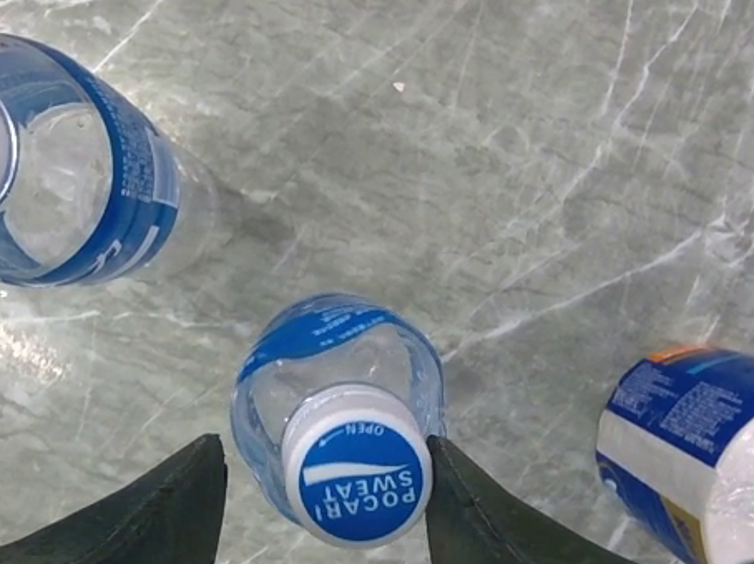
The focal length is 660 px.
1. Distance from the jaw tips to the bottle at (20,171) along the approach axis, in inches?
Estimated 1.5 inches.
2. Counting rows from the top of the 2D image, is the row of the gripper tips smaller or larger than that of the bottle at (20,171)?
The row number is larger for the gripper tips.
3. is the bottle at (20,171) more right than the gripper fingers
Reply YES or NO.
NO
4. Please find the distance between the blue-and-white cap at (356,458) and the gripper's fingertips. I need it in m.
0.018 meters in a straight line.
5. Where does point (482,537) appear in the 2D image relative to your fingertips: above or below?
Point (482,537) appears below the fingertips in the 2D image.
